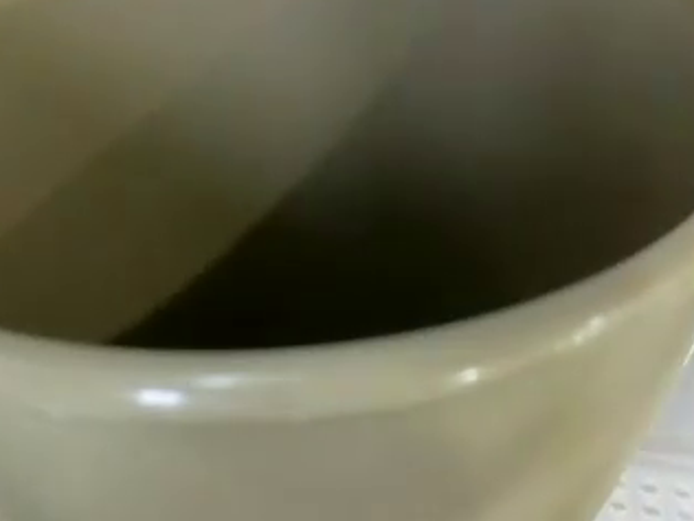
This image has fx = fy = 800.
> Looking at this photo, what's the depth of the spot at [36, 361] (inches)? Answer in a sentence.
The camera sees the spot at [36, 361] at a depth of 1.8 inches.
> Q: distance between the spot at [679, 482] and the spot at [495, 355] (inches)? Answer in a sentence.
The real-world distance between the spot at [679, 482] and the spot at [495, 355] is approximately 9.6 inches.
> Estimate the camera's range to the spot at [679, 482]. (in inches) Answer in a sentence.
The depth at the spot at [679, 482] is 9.9 inches.
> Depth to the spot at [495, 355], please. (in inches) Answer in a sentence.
Seen from the camera, the spot at [495, 355] lies at a depth of 1.8 inches.
